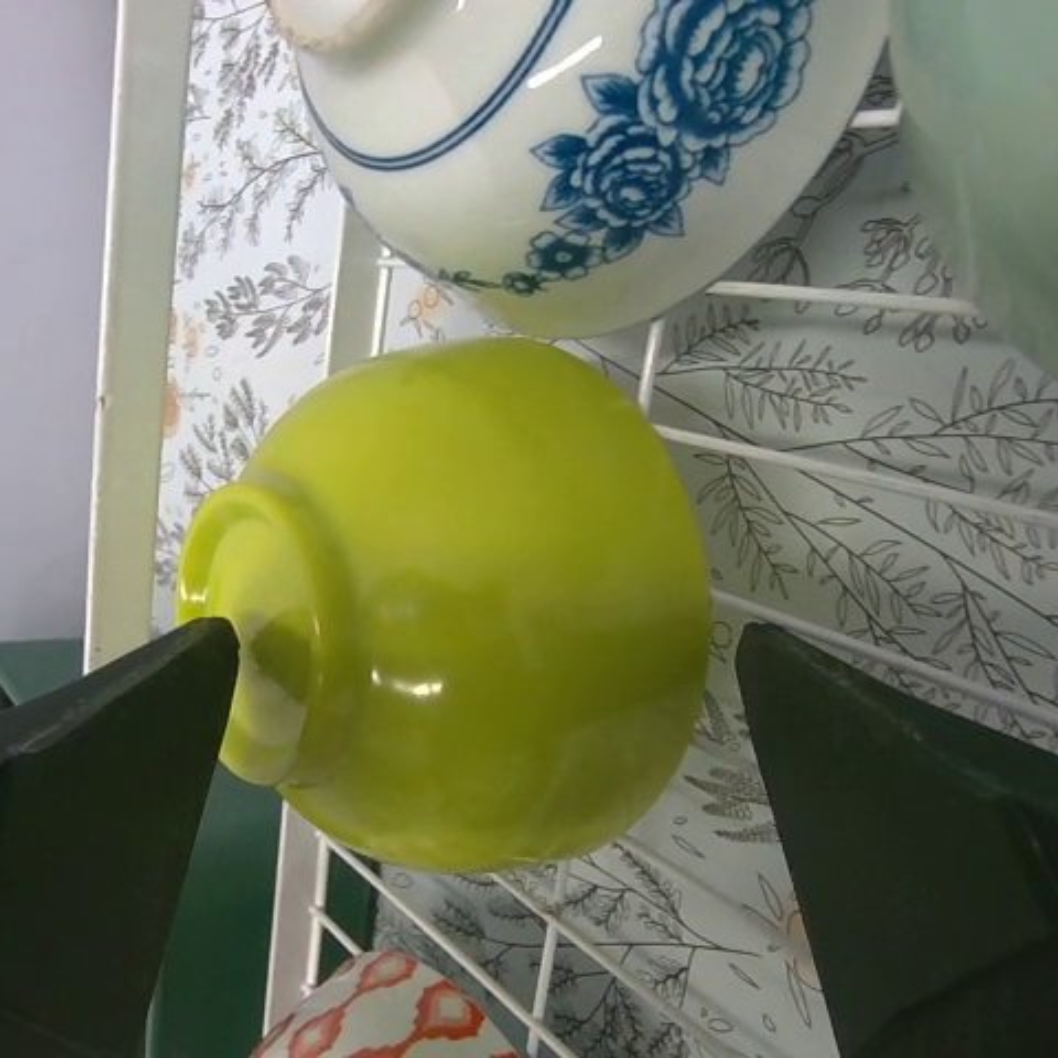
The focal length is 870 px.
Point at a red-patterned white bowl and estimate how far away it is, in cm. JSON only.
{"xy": [386, 1008], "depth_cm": 19.9}
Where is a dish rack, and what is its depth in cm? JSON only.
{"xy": [150, 78], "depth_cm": 17.0}
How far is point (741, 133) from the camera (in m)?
0.124
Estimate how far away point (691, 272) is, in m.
0.142
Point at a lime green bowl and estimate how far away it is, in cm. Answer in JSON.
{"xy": [455, 567], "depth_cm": 13.2}
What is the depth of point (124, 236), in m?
0.174
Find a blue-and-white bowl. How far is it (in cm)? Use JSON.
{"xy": [571, 159], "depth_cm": 12.4}
